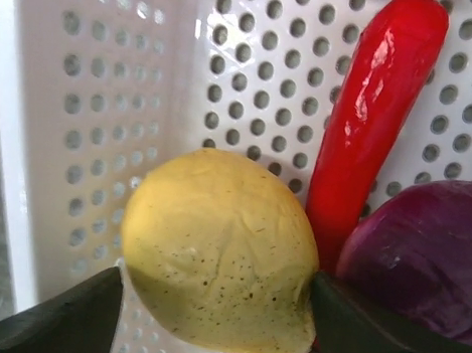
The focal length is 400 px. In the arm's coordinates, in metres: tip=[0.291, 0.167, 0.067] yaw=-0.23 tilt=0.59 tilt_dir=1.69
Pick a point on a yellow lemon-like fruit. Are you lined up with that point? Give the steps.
Yellow lemon-like fruit: pixel (218, 246)
Spot straight below the gripper: (214, 278)
Error right in the picture ≈ 0.007 m
Error up in the picture ≈ 0.020 m
Picture right, in the arm's axes = (cos(yaw), sin(yaw)) = (cos(-0.23), sin(-0.23)) = (0.974, -0.228)
Picture up, in the arm's axes = (-sin(yaw), cos(yaw)) = (0.228, 0.974)
Move = error right × picture right + error up × picture up = 0.007 × (0.974, -0.228) + 0.020 × (0.228, 0.974) = (0.011, 0.018) m
Target = tip + move = (0.291, 0.167) + (0.011, 0.018) = (0.302, 0.185) m
Length of the move = √(0.011² + 0.018²) = 0.021 m
Lined up (within 0.02 m)? 0.021 ≥ 0.02, so no
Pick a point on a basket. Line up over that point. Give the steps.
Basket: pixel (116, 82)
Spot straight below the gripper: (214, 278)
Error right in the picture ≈ -0.039 m
Error up in the picture ≈ 0.070 m
Picture right, in the arm's axes = (cos(yaw), sin(yaw)) = (cos(-0.23), sin(-0.23)) = (0.974, -0.228)
Picture up, in the arm's axes = (-sin(yaw), cos(yaw)) = (0.228, 0.974)
Move = error right × picture right + error up × picture up = -0.039 × (0.974, -0.228) + 0.070 × (0.228, 0.974) = (-0.022, 0.077) m
Target = tip + move = (0.291, 0.167) + (-0.022, 0.077) = (0.269, 0.244) m
Length of the move = √((-0.022)² + 0.077²) = 0.080 m
Lined up before moving (within 0.02 m)? 0.080 ≥ 0.02, so no
